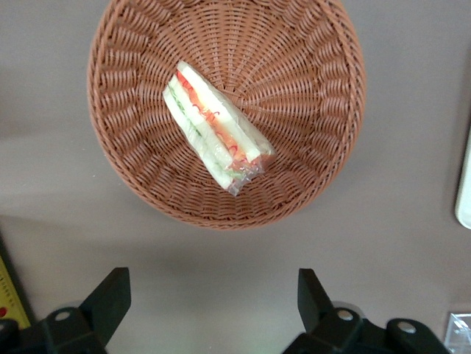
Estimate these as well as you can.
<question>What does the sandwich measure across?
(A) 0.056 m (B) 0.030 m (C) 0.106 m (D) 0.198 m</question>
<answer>(A)</answer>
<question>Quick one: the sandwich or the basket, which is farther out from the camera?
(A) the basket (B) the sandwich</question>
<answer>(A)</answer>
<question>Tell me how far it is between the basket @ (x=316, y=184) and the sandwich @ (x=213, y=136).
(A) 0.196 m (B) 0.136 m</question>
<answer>(B)</answer>
